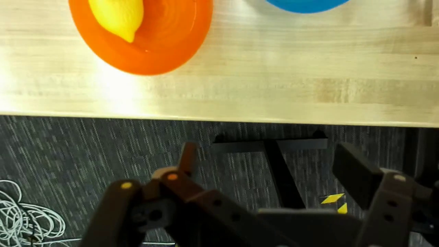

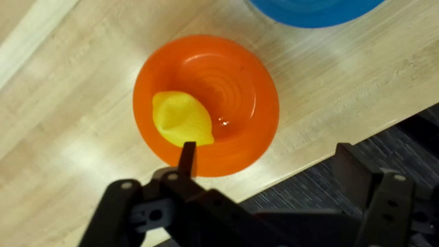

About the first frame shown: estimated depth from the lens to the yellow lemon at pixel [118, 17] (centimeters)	21.1
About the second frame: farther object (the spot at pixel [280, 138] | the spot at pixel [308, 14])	spot at pixel [280, 138]
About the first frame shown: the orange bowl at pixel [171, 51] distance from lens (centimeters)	24.1
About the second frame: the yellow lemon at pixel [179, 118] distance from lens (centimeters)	20.7
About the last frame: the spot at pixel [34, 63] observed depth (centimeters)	26.8
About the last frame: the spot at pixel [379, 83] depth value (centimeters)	22.1
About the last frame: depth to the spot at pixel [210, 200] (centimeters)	9.1
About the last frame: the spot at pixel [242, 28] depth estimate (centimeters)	22.3
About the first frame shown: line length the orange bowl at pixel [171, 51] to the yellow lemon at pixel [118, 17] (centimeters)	5.3
